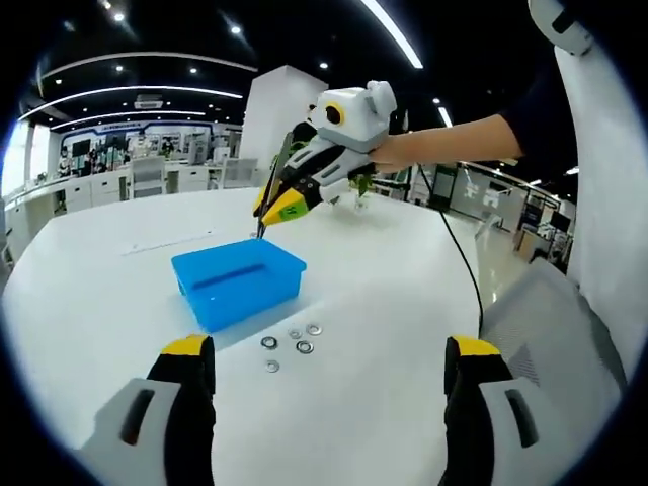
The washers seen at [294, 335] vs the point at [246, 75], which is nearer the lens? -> the washers seen at [294, 335]
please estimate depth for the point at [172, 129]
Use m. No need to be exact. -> 3.79m
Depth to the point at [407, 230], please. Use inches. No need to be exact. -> 32in
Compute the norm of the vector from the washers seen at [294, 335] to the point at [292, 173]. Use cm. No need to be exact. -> 19cm
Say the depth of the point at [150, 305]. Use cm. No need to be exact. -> 21cm
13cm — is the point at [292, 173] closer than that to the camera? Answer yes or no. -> no
